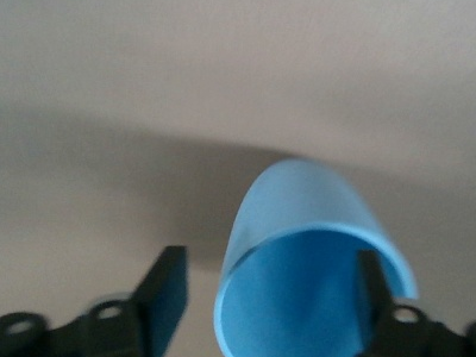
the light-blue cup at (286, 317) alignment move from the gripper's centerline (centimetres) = right 0.4 / down 4.0
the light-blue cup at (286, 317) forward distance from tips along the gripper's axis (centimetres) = 5.2
